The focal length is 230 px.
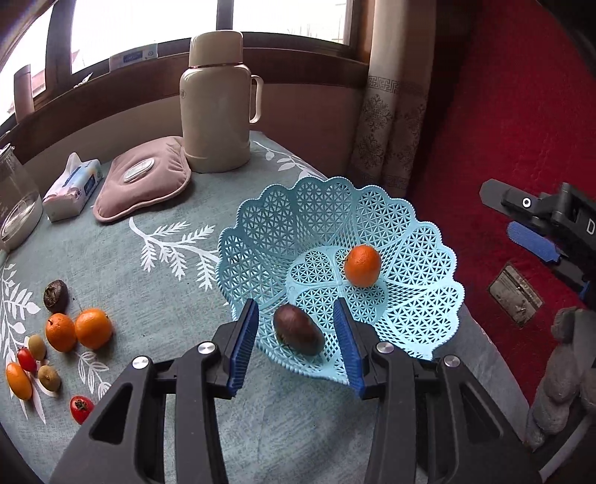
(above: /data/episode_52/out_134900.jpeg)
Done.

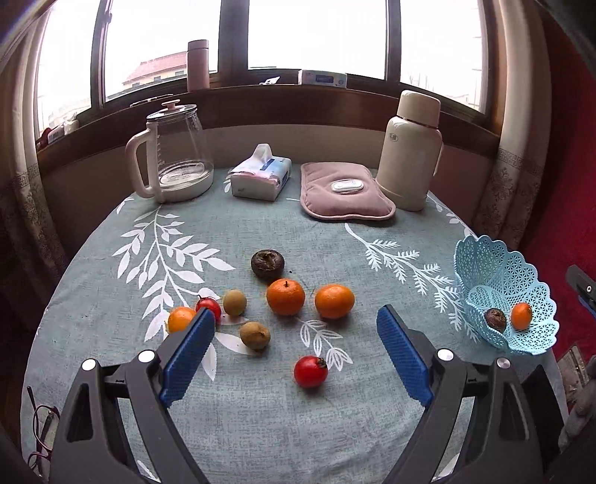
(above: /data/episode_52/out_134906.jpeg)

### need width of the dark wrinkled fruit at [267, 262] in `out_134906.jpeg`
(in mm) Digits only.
41

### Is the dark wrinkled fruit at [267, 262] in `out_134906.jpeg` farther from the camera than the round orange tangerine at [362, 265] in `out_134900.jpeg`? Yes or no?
yes

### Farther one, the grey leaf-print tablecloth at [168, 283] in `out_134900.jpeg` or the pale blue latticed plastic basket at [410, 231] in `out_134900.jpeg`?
pale blue latticed plastic basket

